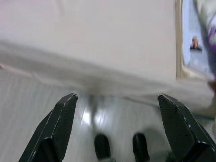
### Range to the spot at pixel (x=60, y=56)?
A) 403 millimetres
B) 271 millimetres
B

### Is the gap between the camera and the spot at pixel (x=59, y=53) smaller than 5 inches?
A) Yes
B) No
B

